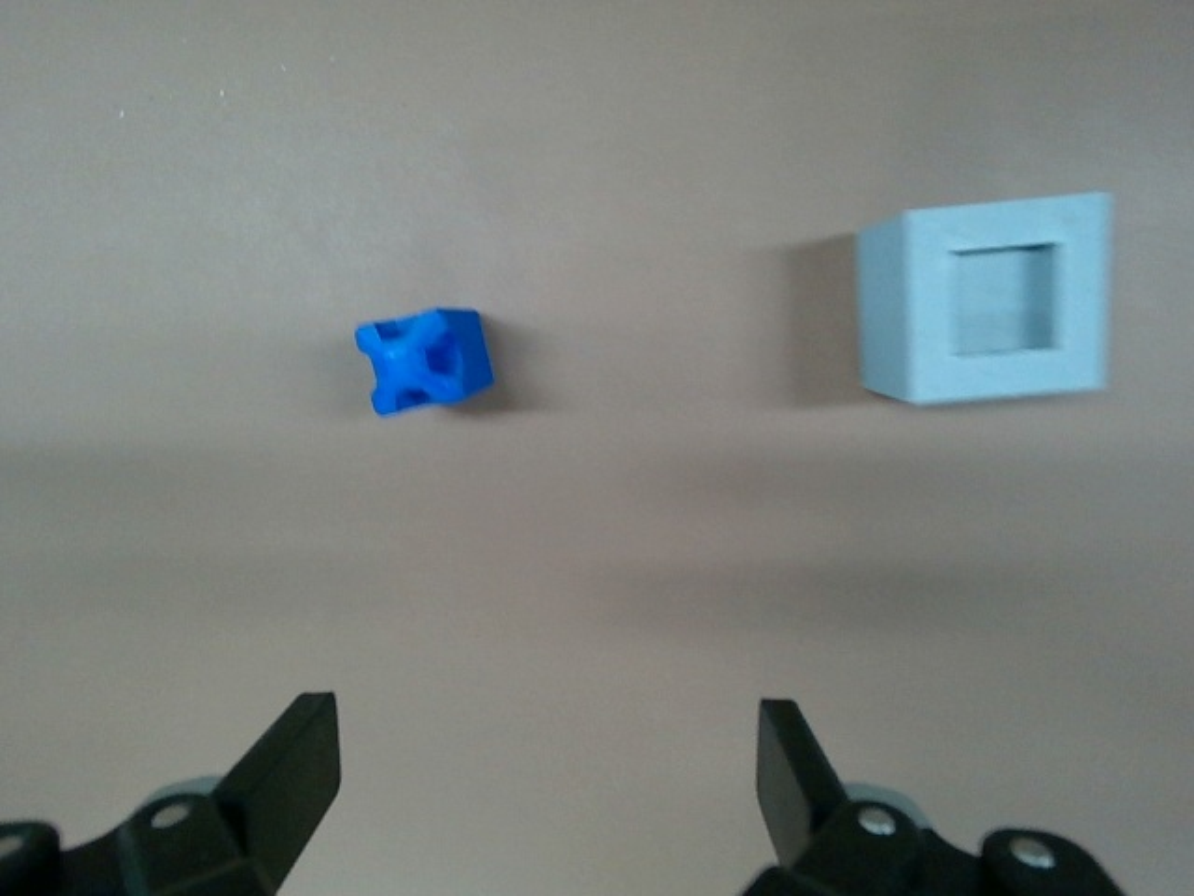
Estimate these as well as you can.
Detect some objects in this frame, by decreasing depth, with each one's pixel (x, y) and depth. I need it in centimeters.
blue cube: [435, 355]; 35.2 cm
light blue box: [1010, 299]; 34.8 cm

